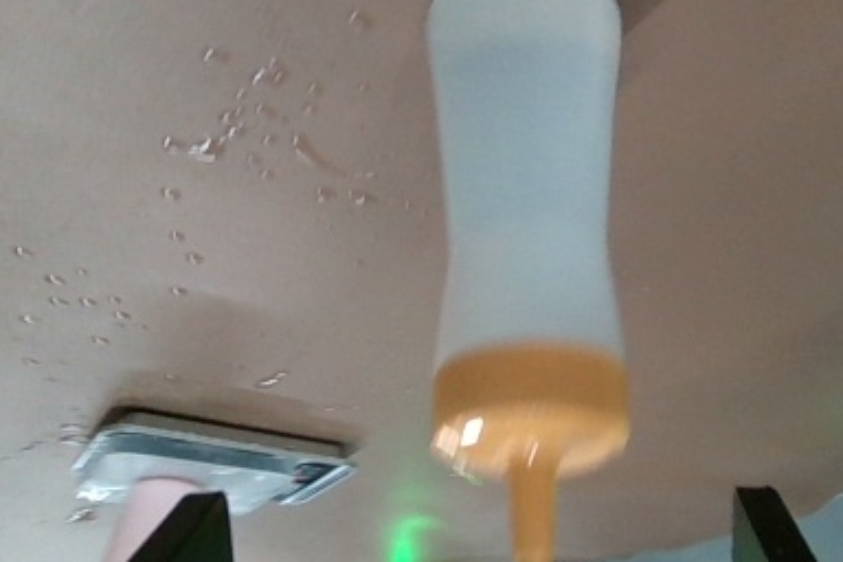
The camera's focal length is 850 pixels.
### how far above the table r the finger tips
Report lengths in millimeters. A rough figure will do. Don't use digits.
one hundred eighty-five millimetres

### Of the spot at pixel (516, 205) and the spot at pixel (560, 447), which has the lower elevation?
the spot at pixel (516, 205)

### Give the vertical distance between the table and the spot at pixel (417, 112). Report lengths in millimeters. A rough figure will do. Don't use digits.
zero millimetres

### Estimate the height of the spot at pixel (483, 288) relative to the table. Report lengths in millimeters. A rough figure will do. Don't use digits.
one hundred nineteen millimetres

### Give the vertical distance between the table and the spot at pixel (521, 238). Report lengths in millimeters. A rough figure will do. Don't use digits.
one hundred five millimetres

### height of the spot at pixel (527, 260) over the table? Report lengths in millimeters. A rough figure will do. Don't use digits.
one hundred thirteen millimetres

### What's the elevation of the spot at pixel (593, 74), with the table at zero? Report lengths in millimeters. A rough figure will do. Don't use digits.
forty-two millimetres

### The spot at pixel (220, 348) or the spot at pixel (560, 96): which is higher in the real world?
the spot at pixel (560, 96)

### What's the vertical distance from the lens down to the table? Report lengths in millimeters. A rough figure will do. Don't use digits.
two hundred twenty-seven millimetres

